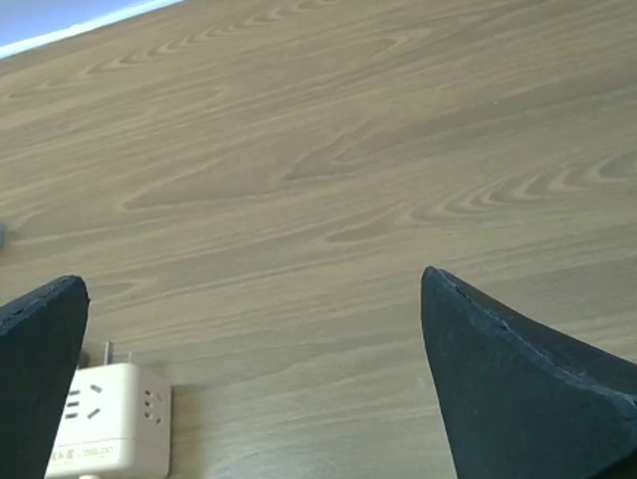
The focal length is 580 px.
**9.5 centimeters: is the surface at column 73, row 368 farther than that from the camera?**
yes

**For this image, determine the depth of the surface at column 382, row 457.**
Estimated at 32.2 centimeters.

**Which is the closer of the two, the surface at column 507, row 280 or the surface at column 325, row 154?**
Should be the surface at column 507, row 280.

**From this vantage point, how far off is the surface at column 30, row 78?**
The surface at column 30, row 78 sits about 56.1 centimeters away.

